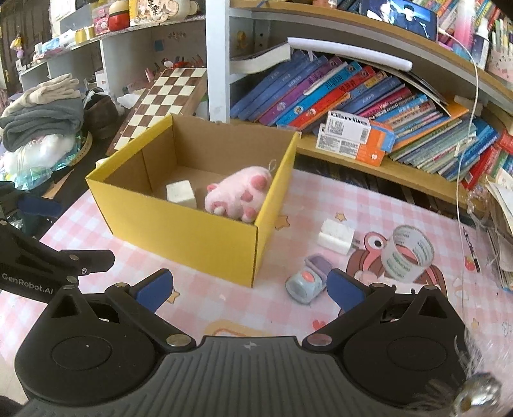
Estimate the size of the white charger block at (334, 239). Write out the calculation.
Physical size ≈ 4.3 cm
Edge pixels: (330, 250), (342, 223)
Size in the image = √((342 − 330)² + (250 − 223)²) = 30 px
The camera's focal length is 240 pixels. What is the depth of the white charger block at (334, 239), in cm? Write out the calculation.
Distance = focal length × physical size ÷ size in the image = 240 × 4.3 ÷ 30 = 34.4 cm
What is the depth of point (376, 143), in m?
0.411
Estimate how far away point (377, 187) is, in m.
0.570
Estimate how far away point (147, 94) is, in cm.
48.1
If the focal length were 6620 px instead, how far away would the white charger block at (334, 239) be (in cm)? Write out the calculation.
Distance = focal length × physical size ÷ size in the image = 6620 × 4.3 ÷ 30 = 948.9 cm
